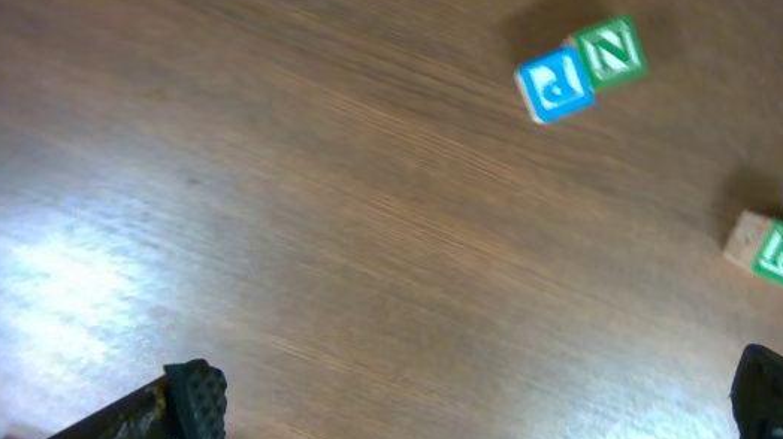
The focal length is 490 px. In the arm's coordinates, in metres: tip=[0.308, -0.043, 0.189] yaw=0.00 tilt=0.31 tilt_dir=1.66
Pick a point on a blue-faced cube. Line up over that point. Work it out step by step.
Blue-faced cube: at (550, 76)
Going straight down, the gripper lands at: (472, 220)
Error right in the picture ≈ 0.040 m
Error up in the picture ≈ 0.080 m
Picture right, in the arm's axes = (cos(yaw), sin(yaw)) = (cos(0.00), sin(0.00)) = (1.000, 0.000)
Picture up, in the arm's axes = (-sin(yaw), cos(yaw)) = (0.000, 1.000)
Move = error right × picture right + error up × picture up = 0.040 × (1.000, 0.000) + 0.080 × (0.000, 1.000) = (0.040, 0.080) m
New position = tip + move = (0.308, -0.043) + (0.040, 0.080) = (0.348, 0.037) m
Distance to move = √(0.040² + 0.080²) = 0.089 m
Lined up before the move (within 0.02 m)? 0.089 ≥ 0.02, so no
